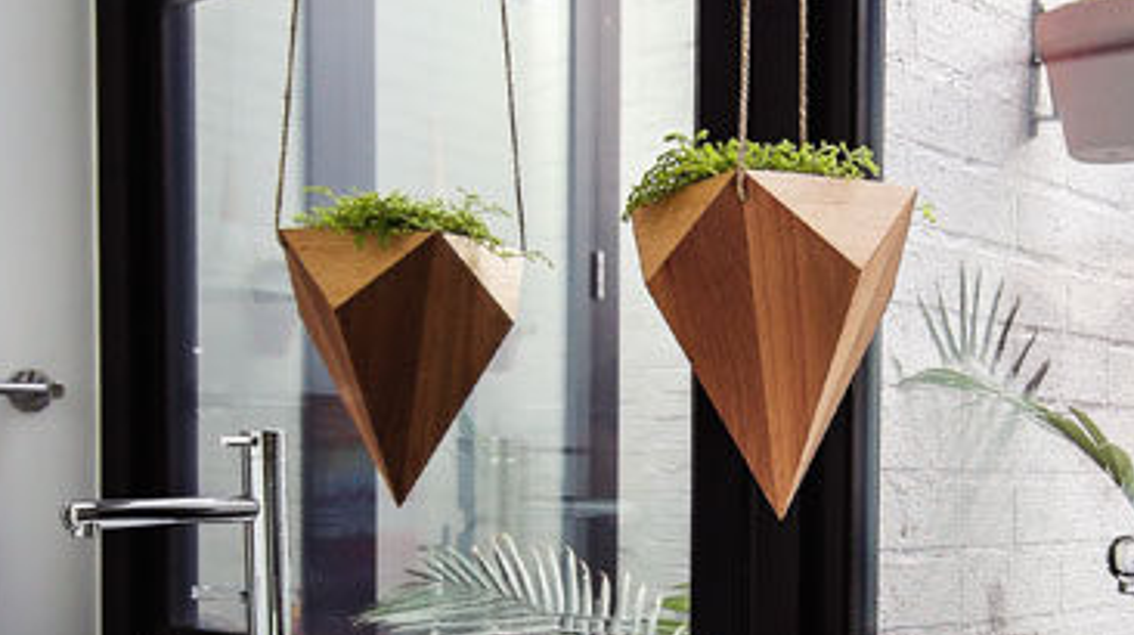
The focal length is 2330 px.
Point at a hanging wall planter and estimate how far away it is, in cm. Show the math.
Location: (769, 283)
Edge pixels: (757, 147), (791, 503)
Apparent span = √((791 - 757)² + (503 - 147)²) = 358 px
True span ≈ 20.8 cm
Depth = focal length · true span / apparent span = 2330 · 20.8 / 358 = 135.4 cm
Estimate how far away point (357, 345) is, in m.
1.643
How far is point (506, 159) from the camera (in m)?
1.885
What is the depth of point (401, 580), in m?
1.969
